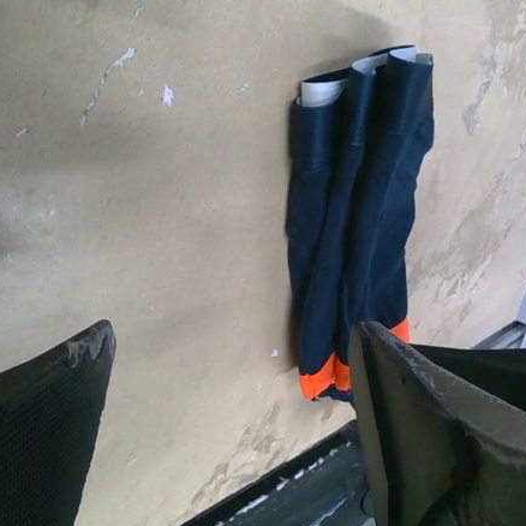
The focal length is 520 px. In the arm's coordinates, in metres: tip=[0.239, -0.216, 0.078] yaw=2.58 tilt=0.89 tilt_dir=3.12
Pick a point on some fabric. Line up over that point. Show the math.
Fabric: pixel (362, 123)
Where the gripper would land: (111, 258)
Gap right in the picture ≈ 0.111 m
Gap up in the picture ≈ 0.040 m
Picture right, in the arm's axes = (cos(yaw), sin(yaw)) = (cos(2.58), sin(2.58)) = (-0.846, 0.533)
Picture up, in the arm's axes = (-sin(yaw), cos(yaw)) = (-0.533, -0.846)
Move = gap right · picture right + gap up · picture up = 0.111 · (-0.846, 0.533) + 0.040 · (-0.533, -0.846) = (-0.115, 0.025) m
New position = tip + move = (0.239, -0.216) + (-0.115, 0.025) = (0.124, -0.191) m
Distance to move = √((-0.115)² + 0.025²) = 0.118 m
Already lined up (within 0.02 m)? 0.118 ≥ 0.02, so no
